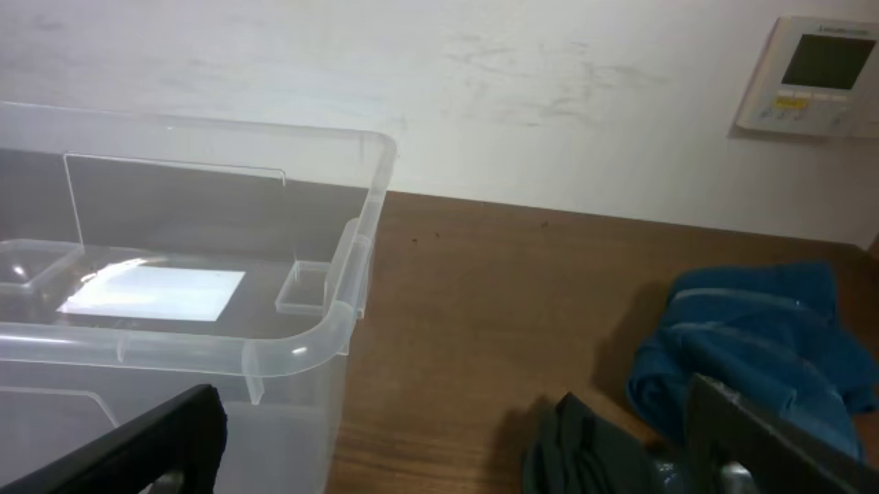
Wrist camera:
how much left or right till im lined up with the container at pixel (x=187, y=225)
left by 23.7 centimetres

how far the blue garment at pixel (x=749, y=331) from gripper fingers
31.0 centimetres

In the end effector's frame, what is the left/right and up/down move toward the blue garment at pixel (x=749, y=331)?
right by 22.0 centimetres and down by 11.3 centimetres

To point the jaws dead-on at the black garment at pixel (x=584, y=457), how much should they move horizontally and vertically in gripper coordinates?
right by 7.9 centimetres and down by 13.2 centimetres

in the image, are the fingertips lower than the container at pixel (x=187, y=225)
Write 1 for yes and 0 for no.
1

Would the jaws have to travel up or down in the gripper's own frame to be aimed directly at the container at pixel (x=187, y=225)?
down

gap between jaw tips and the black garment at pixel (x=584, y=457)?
18.2 centimetres

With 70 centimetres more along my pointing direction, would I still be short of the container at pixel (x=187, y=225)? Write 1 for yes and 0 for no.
0

